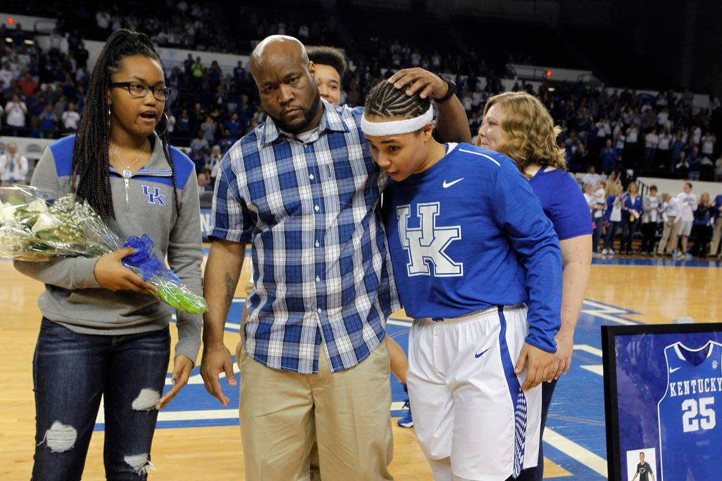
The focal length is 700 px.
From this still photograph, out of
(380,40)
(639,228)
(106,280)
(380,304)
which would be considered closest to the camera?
(106,280)

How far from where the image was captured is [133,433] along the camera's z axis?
2021mm

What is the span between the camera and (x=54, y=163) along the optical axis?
2.00 metres

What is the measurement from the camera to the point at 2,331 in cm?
579

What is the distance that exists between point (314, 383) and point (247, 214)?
0.55m

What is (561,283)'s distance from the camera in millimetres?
1986

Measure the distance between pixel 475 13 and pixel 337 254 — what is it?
1130 inches

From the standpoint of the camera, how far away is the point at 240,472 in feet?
10.9

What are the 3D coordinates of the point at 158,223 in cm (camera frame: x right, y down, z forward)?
(-60, -5, 207)

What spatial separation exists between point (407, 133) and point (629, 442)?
118cm

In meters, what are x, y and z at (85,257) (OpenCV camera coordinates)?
(-0.76, 0.05, 1.93)

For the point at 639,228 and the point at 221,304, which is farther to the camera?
the point at 639,228

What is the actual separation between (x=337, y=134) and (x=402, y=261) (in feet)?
1.42

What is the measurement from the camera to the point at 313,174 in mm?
2055

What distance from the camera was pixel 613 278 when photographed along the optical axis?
1095cm

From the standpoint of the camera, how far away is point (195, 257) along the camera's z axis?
2.18 meters

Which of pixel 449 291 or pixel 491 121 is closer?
pixel 449 291

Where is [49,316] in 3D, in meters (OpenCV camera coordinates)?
(-0.87, 0.21, 1.95)

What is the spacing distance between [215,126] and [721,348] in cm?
1557

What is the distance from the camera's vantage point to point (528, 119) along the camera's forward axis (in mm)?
2369

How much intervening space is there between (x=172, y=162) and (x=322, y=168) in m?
0.47

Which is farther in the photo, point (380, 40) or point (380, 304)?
point (380, 40)

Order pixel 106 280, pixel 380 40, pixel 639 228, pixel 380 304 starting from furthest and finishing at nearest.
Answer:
1. pixel 380 40
2. pixel 639 228
3. pixel 380 304
4. pixel 106 280
